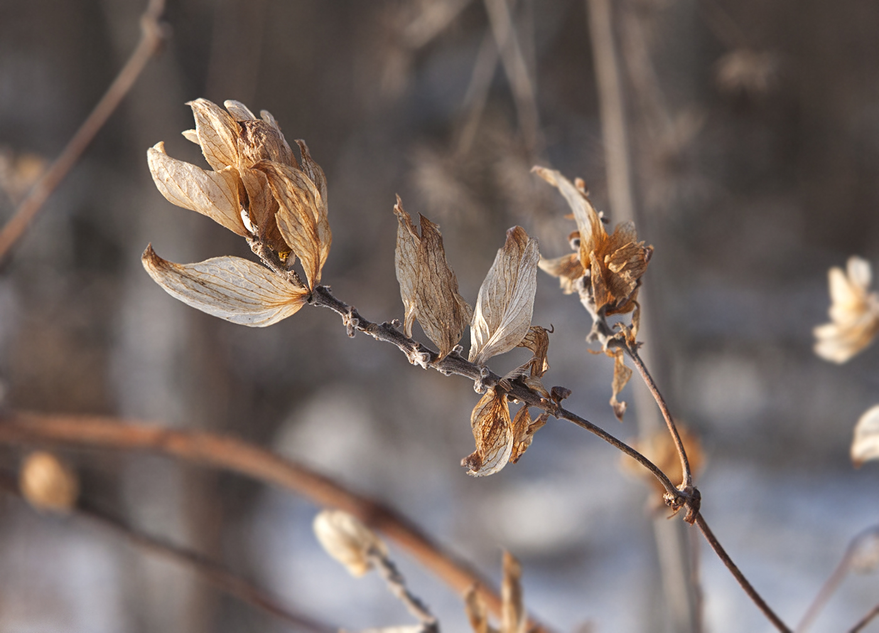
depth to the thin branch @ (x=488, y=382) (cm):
15.5
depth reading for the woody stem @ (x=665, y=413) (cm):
16.3
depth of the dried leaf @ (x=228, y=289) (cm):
15.2
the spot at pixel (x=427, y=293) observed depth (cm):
16.0
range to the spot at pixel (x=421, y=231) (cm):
15.9
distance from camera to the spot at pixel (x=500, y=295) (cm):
16.2
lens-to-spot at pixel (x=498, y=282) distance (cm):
16.2
